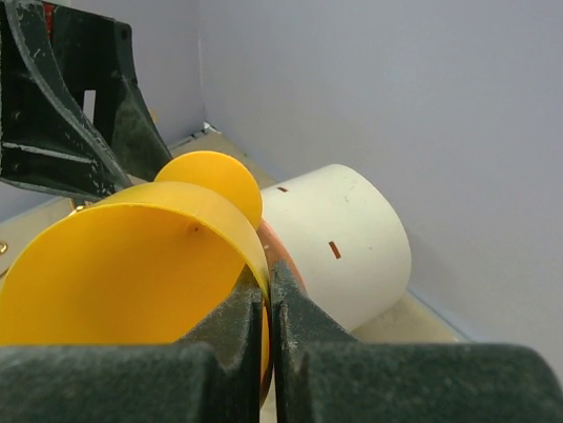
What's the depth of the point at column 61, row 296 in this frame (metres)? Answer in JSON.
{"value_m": 0.15}
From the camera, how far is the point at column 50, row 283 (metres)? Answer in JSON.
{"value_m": 0.14}
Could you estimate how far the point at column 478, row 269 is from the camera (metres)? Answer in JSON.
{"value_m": 0.63}
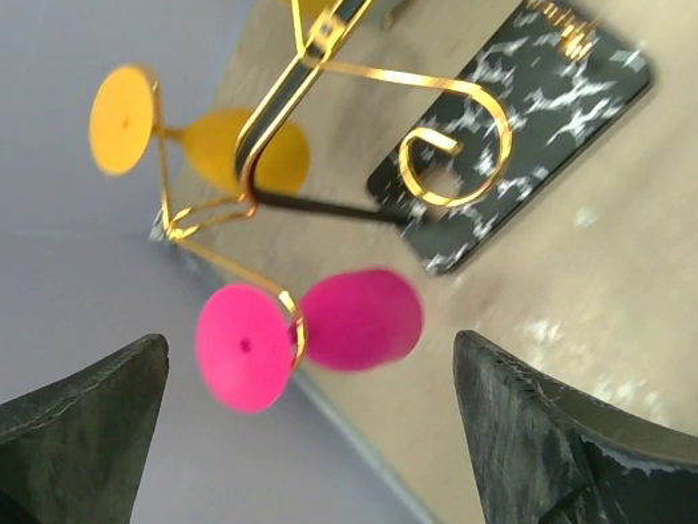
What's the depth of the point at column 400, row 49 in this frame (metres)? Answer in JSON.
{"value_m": 0.57}
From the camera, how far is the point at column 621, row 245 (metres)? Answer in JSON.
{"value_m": 0.45}
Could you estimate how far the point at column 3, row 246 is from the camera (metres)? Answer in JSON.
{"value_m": 0.65}
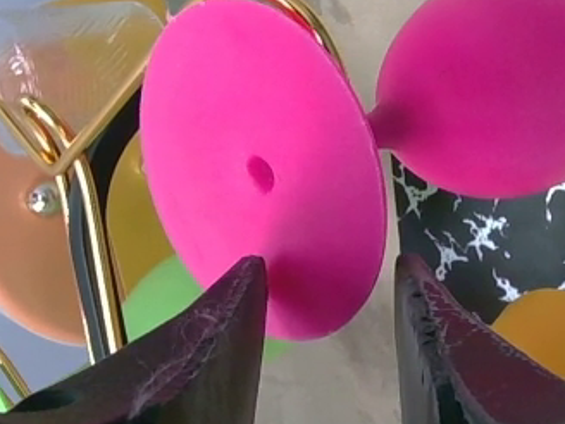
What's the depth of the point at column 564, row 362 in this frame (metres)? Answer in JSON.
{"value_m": 0.25}
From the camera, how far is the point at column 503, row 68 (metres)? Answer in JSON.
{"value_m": 0.18}
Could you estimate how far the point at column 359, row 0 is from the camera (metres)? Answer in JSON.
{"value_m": 0.46}
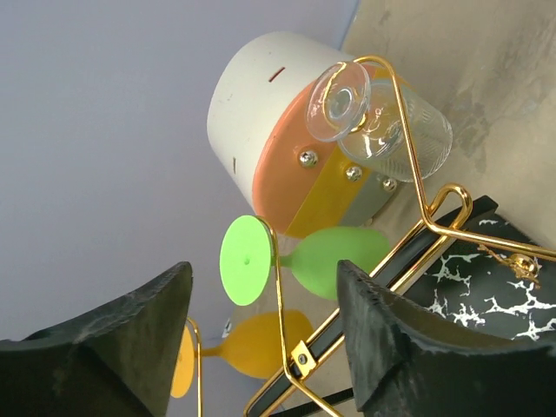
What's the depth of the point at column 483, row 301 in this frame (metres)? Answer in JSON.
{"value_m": 0.39}
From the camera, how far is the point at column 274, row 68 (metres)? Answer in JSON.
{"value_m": 0.37}
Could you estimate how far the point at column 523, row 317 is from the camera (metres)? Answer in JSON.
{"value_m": 0.36}
